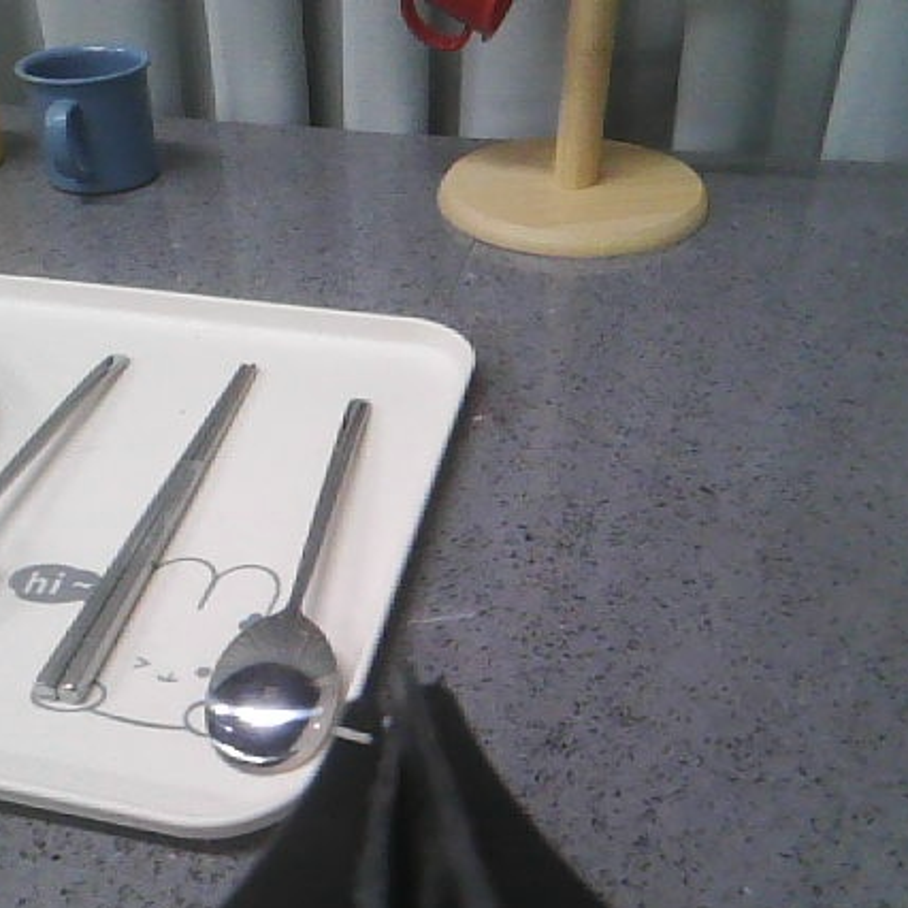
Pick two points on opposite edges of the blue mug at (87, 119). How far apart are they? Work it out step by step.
Real span ≈ 6.4 cm
Opposite edges: (40, 124), (150, 113)
Span in pixels = √((150 − 40)² + (124 − 113)²) = 111 px
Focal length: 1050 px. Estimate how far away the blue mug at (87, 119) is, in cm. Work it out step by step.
Depth = focal length × real span / span in pixels = 1050 × 6.4 / 111 = 60.5 cm
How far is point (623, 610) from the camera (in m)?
0.334
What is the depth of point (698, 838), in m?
0.268
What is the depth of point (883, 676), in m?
0.309
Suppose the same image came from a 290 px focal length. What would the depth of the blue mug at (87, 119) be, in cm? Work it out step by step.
Depth = focal length × real span / span in pixels = 290 × 6.4 / 111 = 16.7 cm
